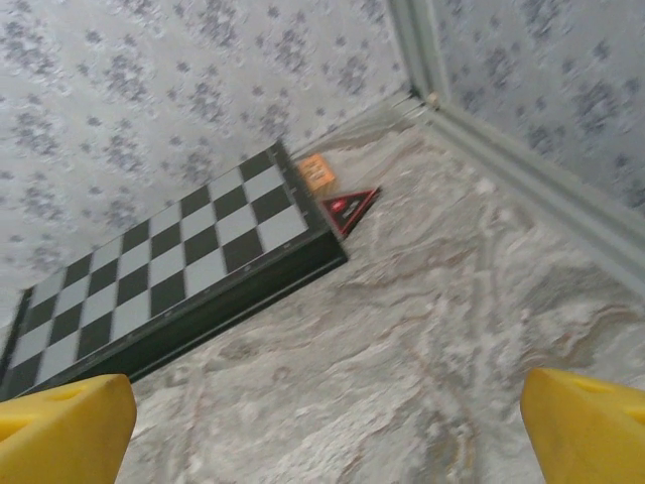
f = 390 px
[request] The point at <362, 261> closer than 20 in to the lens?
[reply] yep
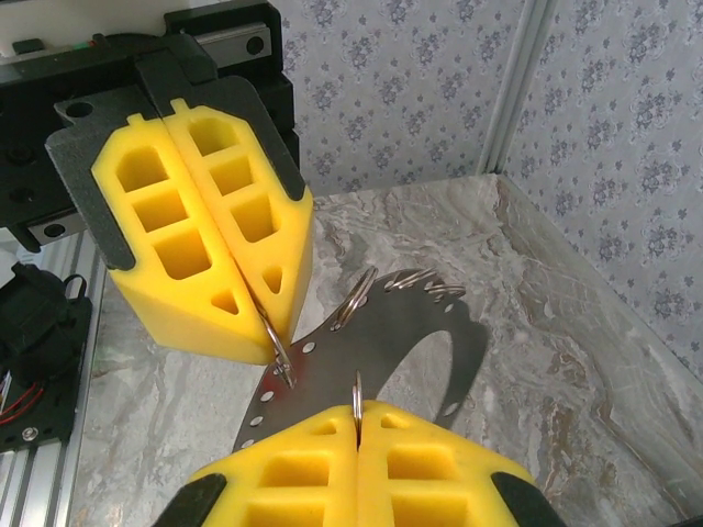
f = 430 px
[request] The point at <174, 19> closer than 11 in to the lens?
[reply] yep
